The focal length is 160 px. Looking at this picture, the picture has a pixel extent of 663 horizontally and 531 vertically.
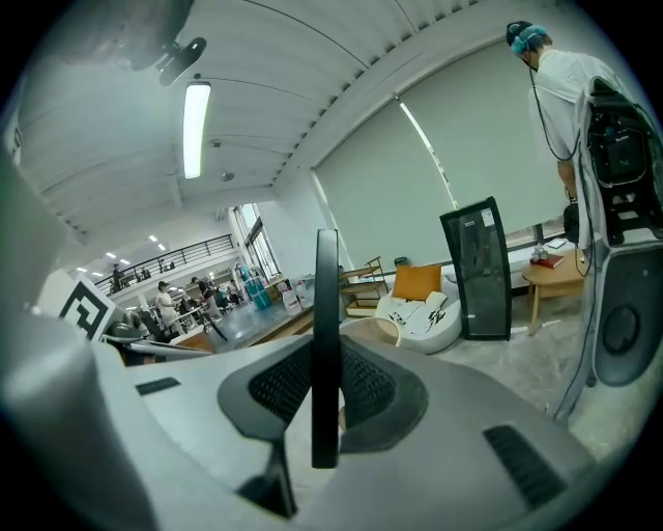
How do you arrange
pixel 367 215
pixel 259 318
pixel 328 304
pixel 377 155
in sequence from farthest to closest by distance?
pixel 259 318
pixel 367 215
pixel 377 155
pixel 328 304

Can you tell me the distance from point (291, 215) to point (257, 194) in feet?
2.92

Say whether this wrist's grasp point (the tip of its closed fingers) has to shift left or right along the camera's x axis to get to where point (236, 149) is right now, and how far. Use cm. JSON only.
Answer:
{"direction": "left", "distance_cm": 133.1}

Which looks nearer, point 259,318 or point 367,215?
point 367,215

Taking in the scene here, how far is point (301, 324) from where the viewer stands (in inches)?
99.88

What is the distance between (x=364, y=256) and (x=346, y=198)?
38.51 inches

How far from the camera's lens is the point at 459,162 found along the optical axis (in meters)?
1.20

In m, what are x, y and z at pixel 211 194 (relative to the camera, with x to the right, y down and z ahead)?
(-2.216, -1.252, 2.406)

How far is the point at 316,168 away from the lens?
2.60 meters

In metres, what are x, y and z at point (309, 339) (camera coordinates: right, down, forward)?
(-0.014, 0.053, 0.098)

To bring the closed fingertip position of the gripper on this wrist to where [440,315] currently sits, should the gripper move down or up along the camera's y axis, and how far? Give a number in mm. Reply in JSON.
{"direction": "down", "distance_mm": 420}

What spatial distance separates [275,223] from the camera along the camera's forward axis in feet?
12.39

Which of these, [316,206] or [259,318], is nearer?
[316,206]

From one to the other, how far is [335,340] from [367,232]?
92.30 inches

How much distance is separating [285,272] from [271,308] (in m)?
1.03

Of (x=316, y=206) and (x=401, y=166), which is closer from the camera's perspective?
(x=401, y=166)

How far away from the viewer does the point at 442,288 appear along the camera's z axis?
1.35m

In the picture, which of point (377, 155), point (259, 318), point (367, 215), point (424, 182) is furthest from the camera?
point (259, 318)

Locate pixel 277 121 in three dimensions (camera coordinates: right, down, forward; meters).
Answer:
(-0.703, -1.869, 1.630)

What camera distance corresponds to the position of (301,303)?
3.07m

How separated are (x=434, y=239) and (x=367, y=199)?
3.498 feet

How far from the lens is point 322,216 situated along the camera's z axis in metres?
2.59

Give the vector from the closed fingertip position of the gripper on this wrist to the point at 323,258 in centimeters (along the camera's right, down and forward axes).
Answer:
(0.3, -5.5, 0.8)

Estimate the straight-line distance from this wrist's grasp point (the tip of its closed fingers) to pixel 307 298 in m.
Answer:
3.01

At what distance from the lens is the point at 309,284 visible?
2482 mm

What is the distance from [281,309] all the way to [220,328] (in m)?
1.66

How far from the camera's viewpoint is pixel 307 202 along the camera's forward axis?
2.74m
